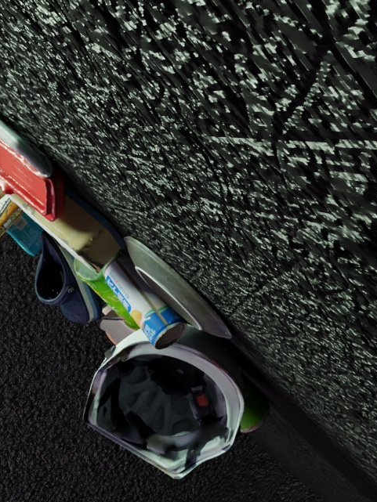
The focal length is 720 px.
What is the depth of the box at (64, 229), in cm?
93.8
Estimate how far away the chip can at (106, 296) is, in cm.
112.4
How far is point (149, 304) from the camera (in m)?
0.944
